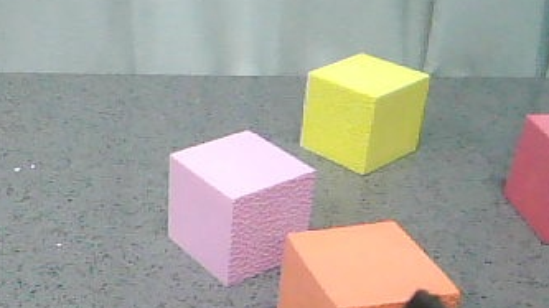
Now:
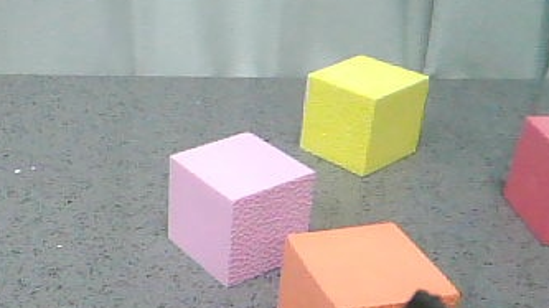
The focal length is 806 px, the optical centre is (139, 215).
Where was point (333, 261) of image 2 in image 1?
[334, 259]
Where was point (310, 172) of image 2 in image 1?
[311, 170]
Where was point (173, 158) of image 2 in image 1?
[173, 157]
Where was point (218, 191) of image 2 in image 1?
[218, 190]
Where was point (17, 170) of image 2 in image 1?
[16, 168]
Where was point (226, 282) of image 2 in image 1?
[226, 281]
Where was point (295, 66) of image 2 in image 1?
[296, 65]
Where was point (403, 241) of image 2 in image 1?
[403, 239]
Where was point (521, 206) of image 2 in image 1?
[522, 205]
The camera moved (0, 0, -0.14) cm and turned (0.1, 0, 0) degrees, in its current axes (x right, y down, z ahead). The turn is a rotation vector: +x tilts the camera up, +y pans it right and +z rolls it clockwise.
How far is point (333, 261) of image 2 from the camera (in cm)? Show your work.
In image 1: (334, 259)
Lens distortion: small
With the camera's turn undone = (334, 259) rotated by (-0.1, 0, 0) degrees = (334, 260)
Disparity in x = 334 - 333 = 1 px, too small to triangulate
Depth by eye ≈ 38.4 cm
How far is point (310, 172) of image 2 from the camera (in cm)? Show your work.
In image 1: (311, 170)
Lens distortion: small
With the camera's turn undone = (311, 170) rotated by (-0.1, 0, 0) degrees = (311, 171)
Disparity in x = 311 - 310 = 1 px, too small to triangulate
Depth by eye ≈ 45.8 cm
